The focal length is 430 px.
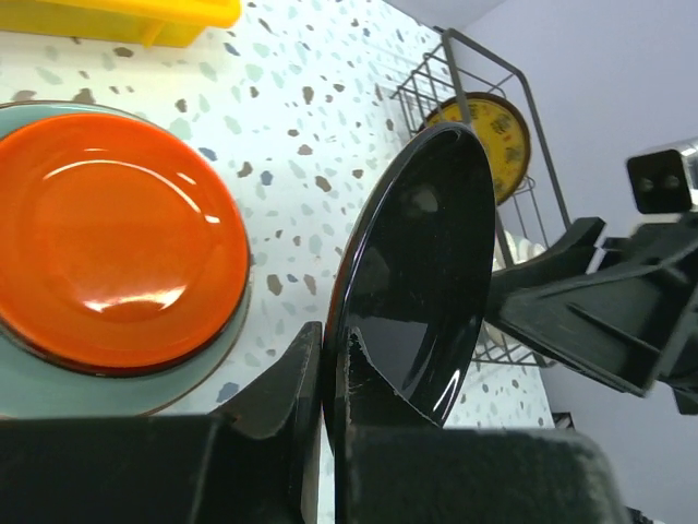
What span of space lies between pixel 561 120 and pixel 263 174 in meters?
0.57

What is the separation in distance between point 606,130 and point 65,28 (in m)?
0.71

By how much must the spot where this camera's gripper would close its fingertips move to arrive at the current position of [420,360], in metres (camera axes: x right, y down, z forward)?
(0.042, 0.025, 0.074)

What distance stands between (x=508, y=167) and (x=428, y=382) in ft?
1.20

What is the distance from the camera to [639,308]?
8.44 inches

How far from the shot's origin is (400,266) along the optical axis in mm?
196

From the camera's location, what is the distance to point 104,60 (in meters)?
0.30

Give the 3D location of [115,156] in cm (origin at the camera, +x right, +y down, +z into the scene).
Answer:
(-14.8, -6.7, 25.9)

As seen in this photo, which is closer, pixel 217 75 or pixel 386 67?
pixel 217 75

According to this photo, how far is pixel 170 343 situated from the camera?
24.9cm

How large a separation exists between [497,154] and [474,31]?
16.74 inches

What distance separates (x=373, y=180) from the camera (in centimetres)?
50.2

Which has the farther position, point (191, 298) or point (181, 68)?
point (181, 68)

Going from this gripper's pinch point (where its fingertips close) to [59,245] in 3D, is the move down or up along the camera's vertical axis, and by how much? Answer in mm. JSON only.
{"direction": "up", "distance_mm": 36}

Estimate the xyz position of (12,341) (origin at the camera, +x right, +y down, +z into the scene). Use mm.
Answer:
(-164, 36, 201)

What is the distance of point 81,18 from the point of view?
0.27 meters

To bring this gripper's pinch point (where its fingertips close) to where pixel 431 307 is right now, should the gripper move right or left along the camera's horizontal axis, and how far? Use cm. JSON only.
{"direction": "right", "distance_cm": 4.7}

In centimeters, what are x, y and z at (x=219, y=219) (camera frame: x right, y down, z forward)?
(-9.5, -3.2, 29.6)

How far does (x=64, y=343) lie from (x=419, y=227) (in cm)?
18.5

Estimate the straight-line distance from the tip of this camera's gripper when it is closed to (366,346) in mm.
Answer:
39

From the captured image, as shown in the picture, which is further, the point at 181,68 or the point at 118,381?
the point at 181,68

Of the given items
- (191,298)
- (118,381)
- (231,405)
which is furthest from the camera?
(191,298)

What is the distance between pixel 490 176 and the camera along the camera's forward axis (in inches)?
7.85

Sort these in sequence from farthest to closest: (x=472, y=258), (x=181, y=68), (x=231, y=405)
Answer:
1. (x=181, y=68)
2. (x=472, y=258)
3. (x=231, y=405)

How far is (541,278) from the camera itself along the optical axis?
26.2 centimetres

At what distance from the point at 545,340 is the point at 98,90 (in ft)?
1.08

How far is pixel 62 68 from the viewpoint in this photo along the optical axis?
11.14 inches
